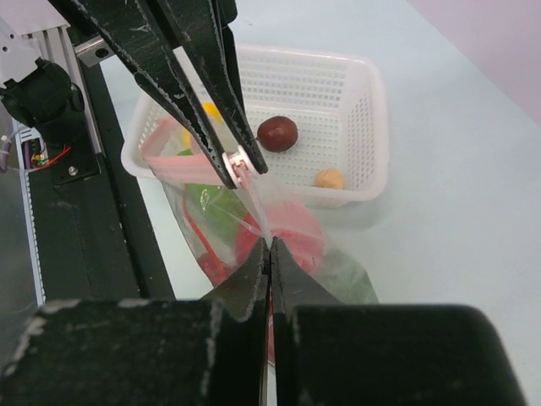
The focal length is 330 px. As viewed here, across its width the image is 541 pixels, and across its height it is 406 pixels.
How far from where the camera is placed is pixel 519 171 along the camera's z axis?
55.4 cm

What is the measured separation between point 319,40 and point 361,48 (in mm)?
88

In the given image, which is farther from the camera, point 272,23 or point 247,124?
point 272,23

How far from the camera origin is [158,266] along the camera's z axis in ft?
1.554

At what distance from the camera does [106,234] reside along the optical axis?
48.6 cm

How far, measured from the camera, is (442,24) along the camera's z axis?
693 mm

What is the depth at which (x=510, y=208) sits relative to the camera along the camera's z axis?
1.711 ft

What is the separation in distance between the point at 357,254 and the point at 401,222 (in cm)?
8.9

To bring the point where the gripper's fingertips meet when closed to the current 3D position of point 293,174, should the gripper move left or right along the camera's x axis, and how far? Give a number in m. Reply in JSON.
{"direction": "right", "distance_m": 0.032}

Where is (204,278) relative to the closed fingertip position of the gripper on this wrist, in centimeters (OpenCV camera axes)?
(-9.8, 8.7, 31.5)

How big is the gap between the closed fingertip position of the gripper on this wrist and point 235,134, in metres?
0.050

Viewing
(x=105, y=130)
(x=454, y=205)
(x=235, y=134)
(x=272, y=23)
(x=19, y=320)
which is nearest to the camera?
(x=235, y=134)

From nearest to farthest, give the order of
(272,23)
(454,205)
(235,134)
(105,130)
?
(235,134), (454,205), (105,130), (272,23)

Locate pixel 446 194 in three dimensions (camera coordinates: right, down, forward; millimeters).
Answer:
(279, -17, 532)

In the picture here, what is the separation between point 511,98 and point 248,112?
50.0 cm

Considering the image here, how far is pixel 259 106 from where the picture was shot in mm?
594

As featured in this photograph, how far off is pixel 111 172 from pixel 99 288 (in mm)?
193

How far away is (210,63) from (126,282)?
41.2cm

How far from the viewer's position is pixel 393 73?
2.149 feet

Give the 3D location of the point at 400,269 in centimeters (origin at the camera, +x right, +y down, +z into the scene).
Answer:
(18.1, 9.3, 47.4)

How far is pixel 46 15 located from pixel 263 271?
84.2cm

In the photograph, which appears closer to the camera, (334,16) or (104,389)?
(104,389)

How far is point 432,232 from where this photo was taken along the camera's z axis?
0.501 metres

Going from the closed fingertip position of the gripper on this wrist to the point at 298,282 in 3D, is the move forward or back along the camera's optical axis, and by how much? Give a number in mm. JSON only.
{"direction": "back", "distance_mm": 57}

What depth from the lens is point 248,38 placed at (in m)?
0.691

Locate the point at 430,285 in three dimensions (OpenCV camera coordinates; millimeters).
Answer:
(220, 114, 463)

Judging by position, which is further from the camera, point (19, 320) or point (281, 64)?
point (281, 64)
